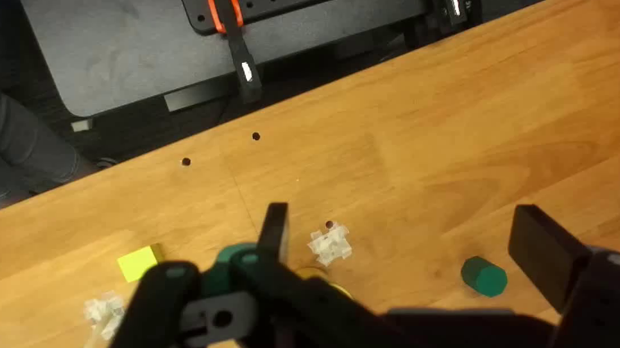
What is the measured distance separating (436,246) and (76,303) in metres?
0.409

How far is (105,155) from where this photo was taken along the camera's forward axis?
1189mm

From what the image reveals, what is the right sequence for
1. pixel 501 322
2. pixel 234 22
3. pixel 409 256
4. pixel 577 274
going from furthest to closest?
pixel 409 256
pixel 234 22
pixel 577 274
pixel 501 322

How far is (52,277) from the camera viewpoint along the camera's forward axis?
44.6 centimetres

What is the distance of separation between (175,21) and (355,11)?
0.629ft

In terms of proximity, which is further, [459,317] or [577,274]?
[577,274]

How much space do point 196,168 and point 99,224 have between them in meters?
0.117

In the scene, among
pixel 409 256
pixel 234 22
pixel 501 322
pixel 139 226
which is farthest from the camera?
pixel 409 256

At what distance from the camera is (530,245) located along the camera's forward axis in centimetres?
14.4

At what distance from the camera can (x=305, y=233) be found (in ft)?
1.579

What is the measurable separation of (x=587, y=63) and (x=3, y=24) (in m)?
1.308

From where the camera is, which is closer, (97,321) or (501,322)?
(501,322)

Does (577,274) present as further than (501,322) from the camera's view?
Yes

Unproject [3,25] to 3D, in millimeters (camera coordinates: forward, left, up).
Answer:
(1096, 795, 386)

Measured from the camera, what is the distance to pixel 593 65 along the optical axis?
51.7cm

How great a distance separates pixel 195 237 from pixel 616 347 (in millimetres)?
431

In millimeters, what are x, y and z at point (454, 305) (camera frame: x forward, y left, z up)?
(516, -181, -164)

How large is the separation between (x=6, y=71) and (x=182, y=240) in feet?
3.257

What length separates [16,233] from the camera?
0.437m

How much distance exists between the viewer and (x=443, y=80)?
0.491 metres

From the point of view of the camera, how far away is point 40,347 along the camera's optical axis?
0.450 meters

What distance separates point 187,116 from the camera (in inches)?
47.37

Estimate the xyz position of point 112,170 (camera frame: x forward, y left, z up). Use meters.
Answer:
(0.445, 0.208, 0.004)
